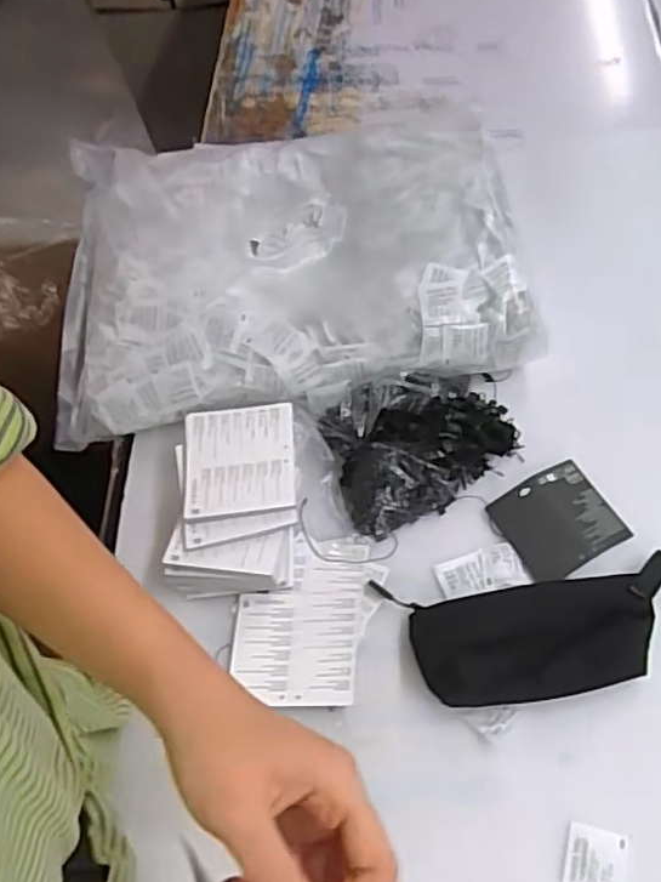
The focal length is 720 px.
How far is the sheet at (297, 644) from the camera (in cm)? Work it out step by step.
Opposite edges: (230, 651), (357, 651)
Real span ≈ 10.1 cm
Span in pixels = 357 − 230 = 127 px
Depth = focal length × real span ÷ span in pixels = 720 × 10.1 ÷ 127 = 57.3 cm
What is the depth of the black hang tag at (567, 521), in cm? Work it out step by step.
Opposite edges: (514, 552), (601, 495)
Real span ≈ 8.9 cm
Span in pixels = √((601 − 514)² + (552 − 495)²) = 104 px
Depth = focal length × real span ÷ span in pixels = 720 × 8.9 ÷ 104 = 61.6 cm
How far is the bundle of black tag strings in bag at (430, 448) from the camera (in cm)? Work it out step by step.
Opposite edges: (336, 483), (506, 409)
Real span ≈ 16.5 cm
Span in pixels = √((506 − 336)² + (483 − 409)²) = 185 px
Depth = focal length × real span ÷ span in pixels = 720 × 16.5 ÷ 185 = 64.2 cm
